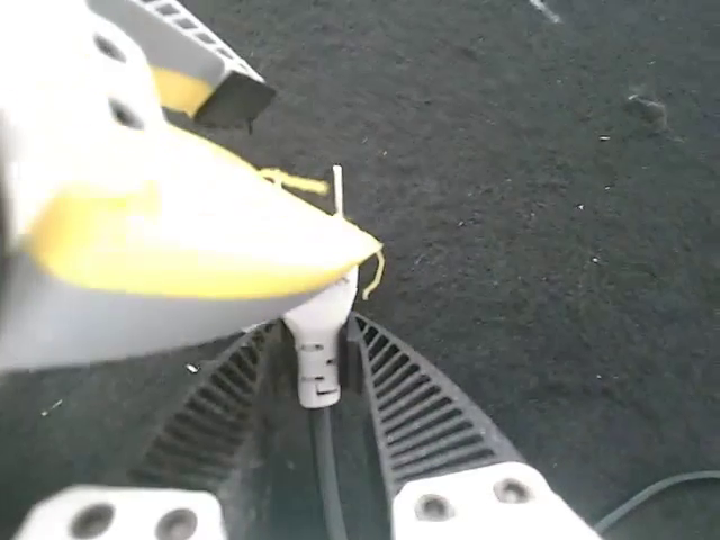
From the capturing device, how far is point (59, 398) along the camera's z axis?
15.6 centimetres

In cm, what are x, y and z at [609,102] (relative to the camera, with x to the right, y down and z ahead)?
(11.4, -7.1, 23.0)

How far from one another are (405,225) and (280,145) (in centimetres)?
5.8

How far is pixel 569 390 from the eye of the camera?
0.18m

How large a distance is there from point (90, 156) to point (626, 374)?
0.19 meters

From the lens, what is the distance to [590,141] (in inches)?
8.66

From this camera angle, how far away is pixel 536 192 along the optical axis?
8.12 inches

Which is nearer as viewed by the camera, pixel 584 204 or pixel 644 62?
pixel 584 204

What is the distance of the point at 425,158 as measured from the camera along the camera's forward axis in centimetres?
20.6

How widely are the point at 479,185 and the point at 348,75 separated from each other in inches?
2.85

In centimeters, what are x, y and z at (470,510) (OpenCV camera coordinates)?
(1.7, 3.5, 7.3)

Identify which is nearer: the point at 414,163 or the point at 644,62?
the point at 414,163

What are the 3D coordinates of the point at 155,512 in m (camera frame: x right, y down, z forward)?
(-0.027, 0.035, 0.071)

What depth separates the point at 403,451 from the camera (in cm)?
8.6

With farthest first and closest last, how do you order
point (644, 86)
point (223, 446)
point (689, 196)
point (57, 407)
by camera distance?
point (644, 86) → point (689, 196) → point (57, 407) → point (223, 446)

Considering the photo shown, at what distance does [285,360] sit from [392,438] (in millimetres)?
41

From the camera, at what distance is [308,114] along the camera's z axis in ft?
0.68

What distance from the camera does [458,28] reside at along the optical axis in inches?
9.30

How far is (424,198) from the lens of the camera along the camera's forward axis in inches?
7.81

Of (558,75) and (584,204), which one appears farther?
(558,75)

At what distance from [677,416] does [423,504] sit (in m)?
0.15

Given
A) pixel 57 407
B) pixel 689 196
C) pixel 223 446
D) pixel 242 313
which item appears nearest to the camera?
pixel 242 313

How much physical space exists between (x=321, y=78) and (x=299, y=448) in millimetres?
146
